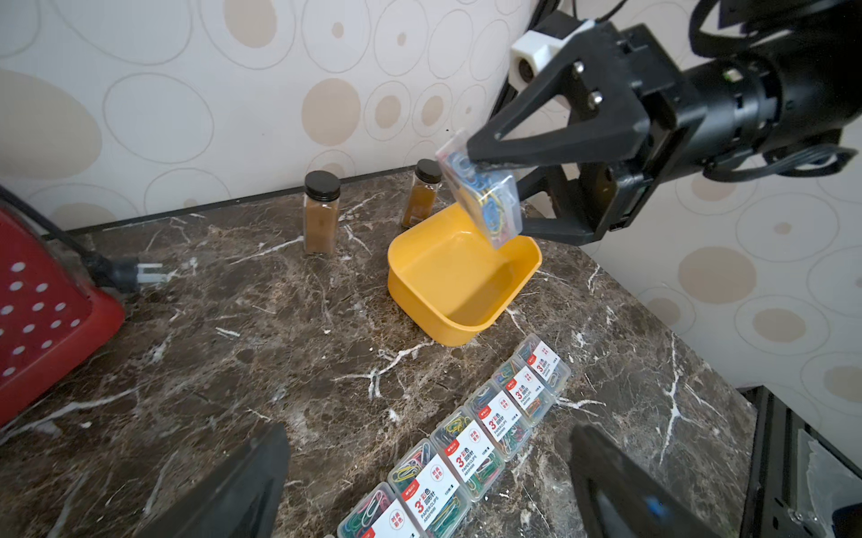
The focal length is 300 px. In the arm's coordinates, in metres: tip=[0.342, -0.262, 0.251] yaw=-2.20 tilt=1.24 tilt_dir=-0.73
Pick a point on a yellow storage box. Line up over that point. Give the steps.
Yellow storage box: pixel (448, 327)
Spot straight below the gripper: (353, 523)
Error right in the picture ≈ 0.078 m
Error up in the picture ≈ 0.166 m
Picture right, in the arm's axes = (cos(yaw), sin(yaw)) = (cos(-2.20), sin(-2.20)) = (-0.589, -0.808)
Picture up, in the arm's axes = (-sin(yaw), cos(yaw)) = (0.808, -0.589)
Move = error right × picture right + error up × picture up = 0.078 × (-0.589, -0.808) + 0.166 × (0.808, -0.589) = (0.088, -0.161) m
Target = tip + move = (0.342, -0.262) + (0.088, -0.161) = (0.430, -0.423) m
Distance to move = √(0.088² + (-0.161)²) = 0.183 m
Lined up already (within 0.02 m)? 0.183 ≥ 0.02, so no
